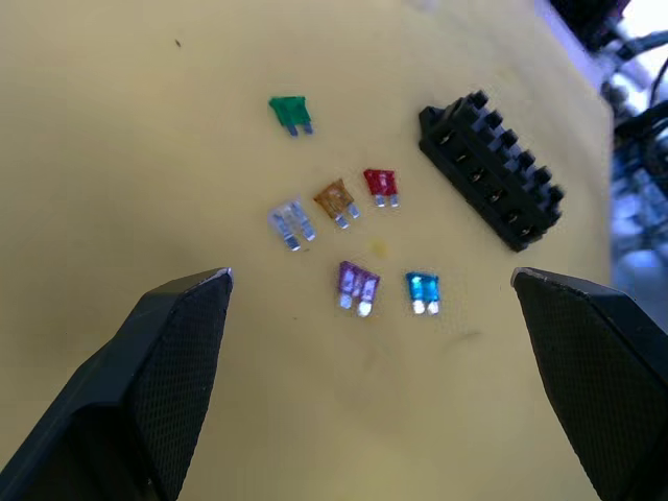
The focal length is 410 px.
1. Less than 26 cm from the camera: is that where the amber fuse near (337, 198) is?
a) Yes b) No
a
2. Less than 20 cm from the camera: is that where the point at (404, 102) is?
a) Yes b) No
b
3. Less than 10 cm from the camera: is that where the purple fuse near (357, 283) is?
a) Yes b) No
b
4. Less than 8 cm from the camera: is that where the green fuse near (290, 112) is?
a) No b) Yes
a
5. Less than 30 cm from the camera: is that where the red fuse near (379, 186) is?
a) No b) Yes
b
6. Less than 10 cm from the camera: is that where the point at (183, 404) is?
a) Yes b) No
a
